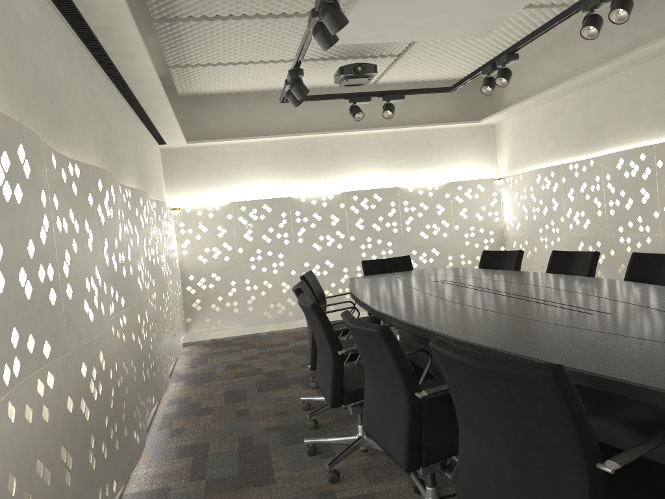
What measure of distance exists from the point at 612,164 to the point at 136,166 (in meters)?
3.64

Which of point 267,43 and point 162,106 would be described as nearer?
point 162,106

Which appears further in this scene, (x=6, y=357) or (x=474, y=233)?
(x=474, y=233)

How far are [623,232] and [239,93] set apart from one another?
3906 millimetres

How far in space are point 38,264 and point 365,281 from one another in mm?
2608

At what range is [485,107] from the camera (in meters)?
6.57

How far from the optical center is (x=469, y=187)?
21.0ft

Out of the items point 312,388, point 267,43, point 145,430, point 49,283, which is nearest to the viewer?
point 49,283

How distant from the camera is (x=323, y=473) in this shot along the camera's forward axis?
8.16ft

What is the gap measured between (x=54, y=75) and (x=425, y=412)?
1850 millimetres

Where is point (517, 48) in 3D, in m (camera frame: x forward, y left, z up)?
(3.67, -1.18, 1.28)

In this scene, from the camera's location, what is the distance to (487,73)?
4.07 meters

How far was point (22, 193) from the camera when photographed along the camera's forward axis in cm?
148

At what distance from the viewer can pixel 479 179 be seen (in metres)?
6.40

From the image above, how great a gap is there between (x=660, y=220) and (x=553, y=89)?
146cm

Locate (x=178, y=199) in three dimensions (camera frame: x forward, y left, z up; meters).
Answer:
(5.98, 1.59, 0.52)

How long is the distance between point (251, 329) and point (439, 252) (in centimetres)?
221

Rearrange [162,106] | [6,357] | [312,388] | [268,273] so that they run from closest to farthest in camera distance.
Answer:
[6,357], [312,388], [162,106], [268,273]

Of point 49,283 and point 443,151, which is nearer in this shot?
point 49,283

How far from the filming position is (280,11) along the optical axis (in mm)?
3796

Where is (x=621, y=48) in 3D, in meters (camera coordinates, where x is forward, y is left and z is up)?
(4.45, -2.23, 1.55)

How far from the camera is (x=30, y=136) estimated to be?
157 centimetres

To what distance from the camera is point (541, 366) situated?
1.12 m
